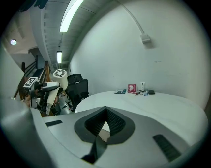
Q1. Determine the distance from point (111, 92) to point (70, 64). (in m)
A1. 3.310 meters

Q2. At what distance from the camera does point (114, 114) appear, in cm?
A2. 7.6 centimeters

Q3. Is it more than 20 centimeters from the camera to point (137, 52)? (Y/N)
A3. Y

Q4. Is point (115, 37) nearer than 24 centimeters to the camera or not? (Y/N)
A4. N

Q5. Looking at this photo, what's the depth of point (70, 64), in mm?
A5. 2654 millimeters

